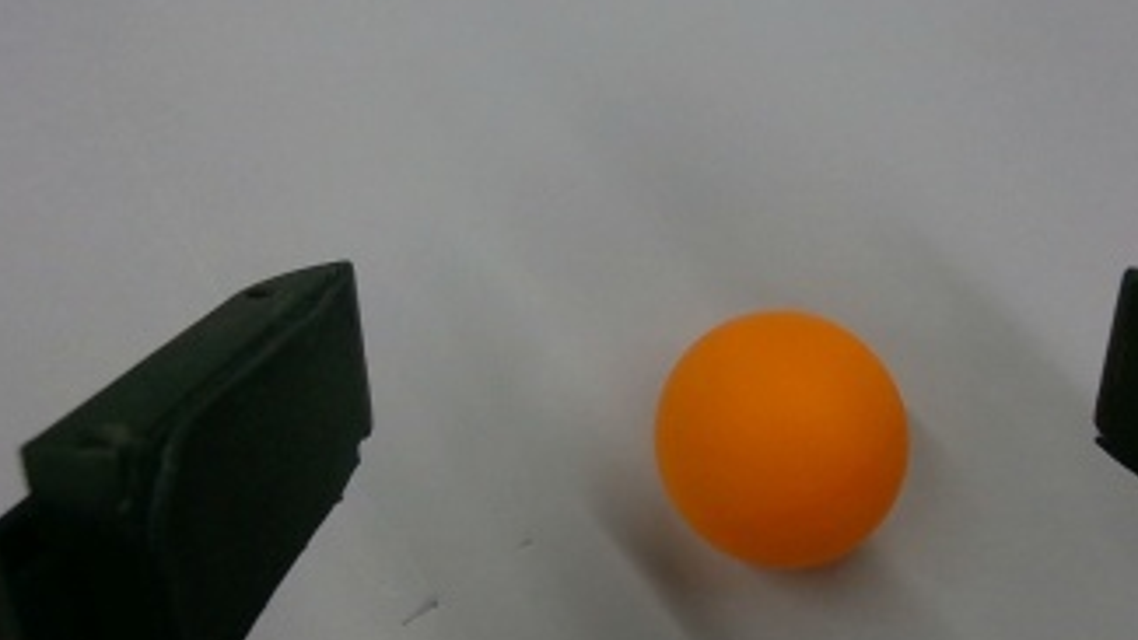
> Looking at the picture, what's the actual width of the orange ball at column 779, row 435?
37 millimetres
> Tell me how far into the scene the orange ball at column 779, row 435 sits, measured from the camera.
108 millimetres
